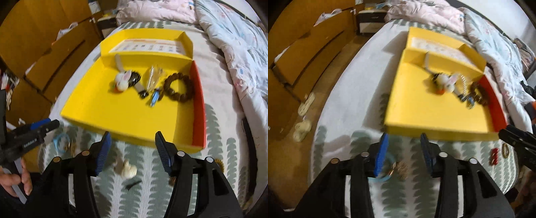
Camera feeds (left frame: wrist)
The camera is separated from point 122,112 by 25.4 cm.
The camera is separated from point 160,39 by 40.4 cm.
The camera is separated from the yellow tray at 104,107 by 27.5 cm.
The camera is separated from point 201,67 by 29.3 cm.
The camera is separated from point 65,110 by 24.2 cm.
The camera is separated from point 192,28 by 46.0 cm.
